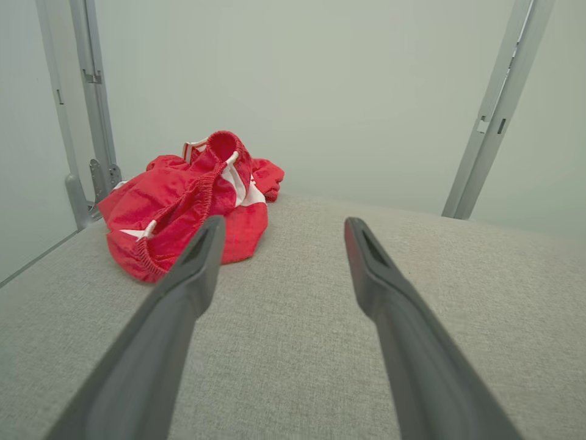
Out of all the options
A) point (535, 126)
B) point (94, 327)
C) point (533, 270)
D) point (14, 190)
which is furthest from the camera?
point (535, 126)

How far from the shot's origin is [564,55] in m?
0.621

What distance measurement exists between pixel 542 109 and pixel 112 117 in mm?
1089

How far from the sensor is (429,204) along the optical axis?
804mm

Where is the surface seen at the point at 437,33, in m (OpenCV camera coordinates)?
(0.305, -0.394, 0.629)

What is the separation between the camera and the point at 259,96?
2.420ft

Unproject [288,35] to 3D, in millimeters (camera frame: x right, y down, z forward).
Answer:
(-10, -422, 666)

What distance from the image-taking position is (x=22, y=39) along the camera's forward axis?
55.6 centimetres

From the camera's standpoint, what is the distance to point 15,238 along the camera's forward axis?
24.81 inches

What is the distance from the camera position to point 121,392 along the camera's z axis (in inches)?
2.08

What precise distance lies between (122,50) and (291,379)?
87.5 cm

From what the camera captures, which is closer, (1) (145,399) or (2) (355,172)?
(1) (145,399)

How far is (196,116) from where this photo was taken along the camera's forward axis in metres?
0.783

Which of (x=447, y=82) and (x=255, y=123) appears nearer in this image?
(x=447, y=82)

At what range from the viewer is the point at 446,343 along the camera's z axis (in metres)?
0.066

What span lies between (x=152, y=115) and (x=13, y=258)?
0.487 meters

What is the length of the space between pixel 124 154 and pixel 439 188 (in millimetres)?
899

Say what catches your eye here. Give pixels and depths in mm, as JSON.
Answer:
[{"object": "red garment", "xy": [187, 207], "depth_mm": 315}]
